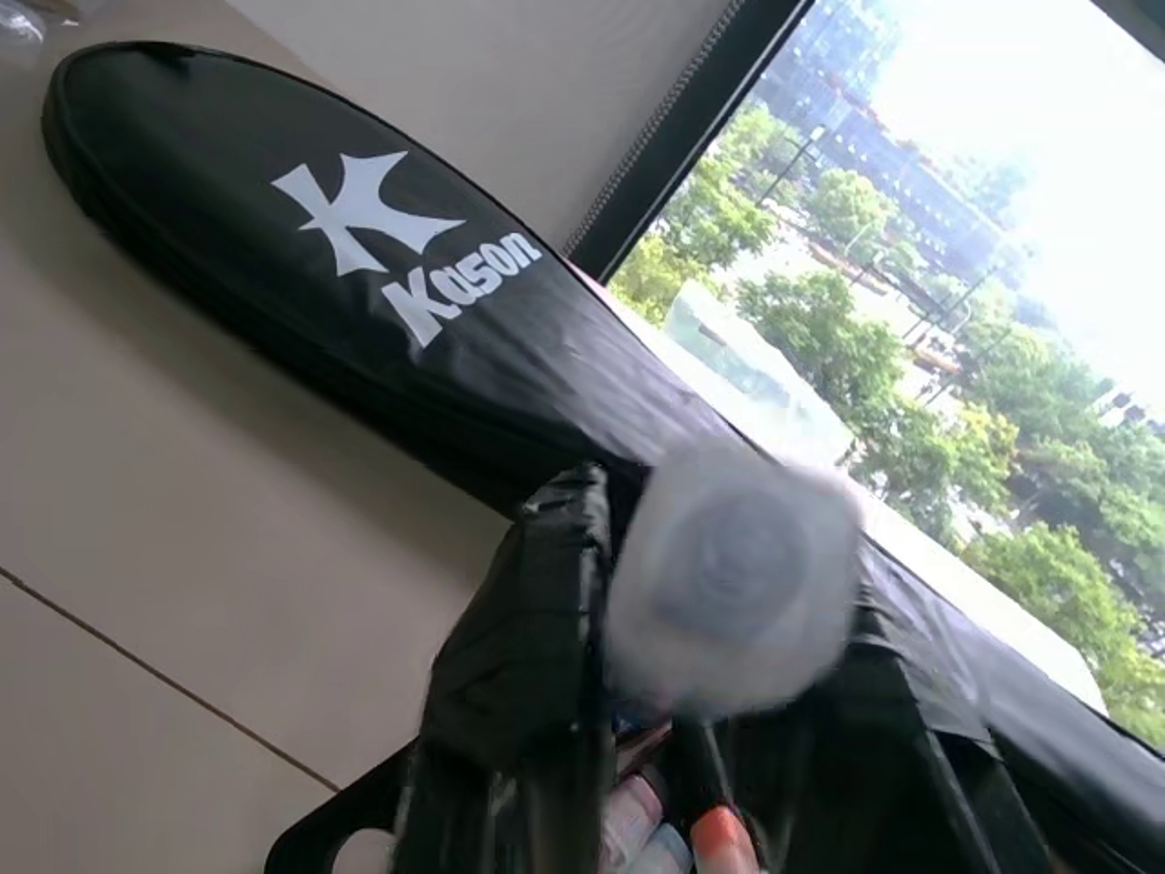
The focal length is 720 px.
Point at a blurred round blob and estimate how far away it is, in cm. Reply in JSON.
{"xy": [729, 574], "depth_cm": 6.4}
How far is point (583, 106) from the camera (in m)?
0.627
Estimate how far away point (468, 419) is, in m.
0.267
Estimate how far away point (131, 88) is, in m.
0.295
